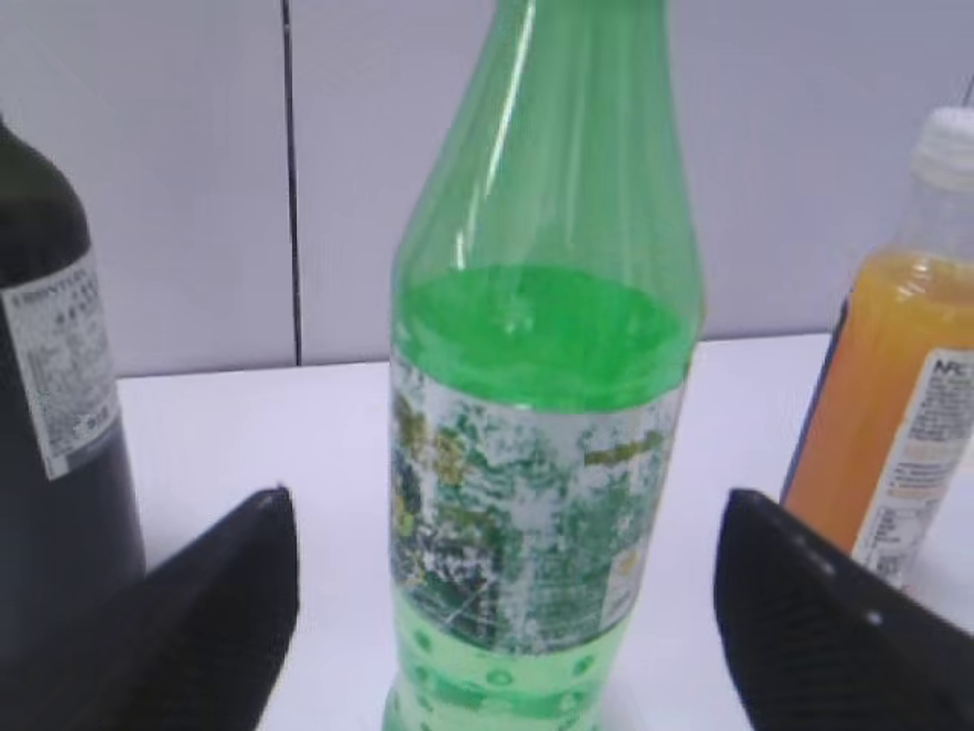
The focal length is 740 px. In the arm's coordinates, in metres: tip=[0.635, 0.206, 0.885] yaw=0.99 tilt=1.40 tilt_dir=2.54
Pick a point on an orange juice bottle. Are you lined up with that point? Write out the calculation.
Orange juice bottle: at (891, 414)
Where the gripper would land, going straight down: below the image
Offset right in the image ≈ 0.132 m
Offset up in the image ≈ 0.112 m
Image right, in the arm's axes = (cos(yaw), sin(yaw)) = (cos(0.99), sin(0.99)) = (0.549, 0.836)
Image up, in the arm's axes = (-sin(yaw), cos(yaw)) = (-0.836, 0.549)
Move = offset right * image right + offset up * image up = 0.132 * (0.549, 0.836) + 0.112 * (-0.836, 0.549) = (-0.021, 0.172) m
Target = tip + move = (0.635, 0.206) + (-0.021, 0.172) = (0.614, 0.378) m
Distance to move = sqrt((-0.021)^2 + 0.172^2) = 0.173 m
Lined up (within 0.02 m)? 0.173 >= 0.02, so no
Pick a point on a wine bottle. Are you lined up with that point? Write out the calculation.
Wine bottle: at (72, 549)
Where the gripper would land, going straight down: below the image
Offset right in the image ≈ -0.110 m
Offset up in the image ≈ 0.065 m
Image right, in the arm's axes = (cos(yaw), sin(yaw)) = (cos(0.99), sin(0.99)) = (0.549, 0.836)
Image up, in the arm's axes = (-sin(yaw), cos(yaw)) = (-0.836, 0.549)
Move = offset right * image right + offset up * image up = -0.110 * (0.549, 0.836) + 0.065 * (-0.836, 0.549) = (-0.115, -0.056) m
Target = tip + move = (0.635, 0.206) + (-0.115, -0.056) = (0.520, 0.150) m
Distance to move = sqrt((-0.115)^2 + (-0.056)^2) = 0.128 m
Lined up (within 0.02 m)? 0.128 >= 0.02, so no
